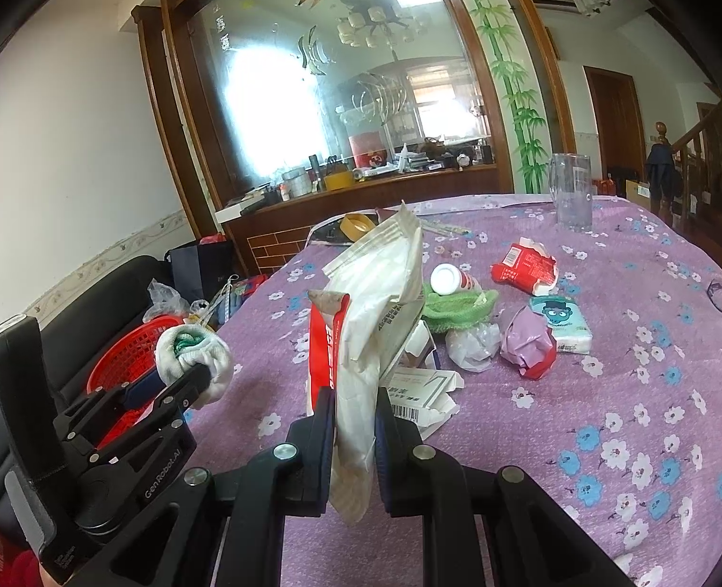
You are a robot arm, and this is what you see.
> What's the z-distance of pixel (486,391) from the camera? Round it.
21 centimeters
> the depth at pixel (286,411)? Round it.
24 centimeters
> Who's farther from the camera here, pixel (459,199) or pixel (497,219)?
pixel (459,199)
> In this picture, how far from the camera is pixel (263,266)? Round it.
133 centimeters
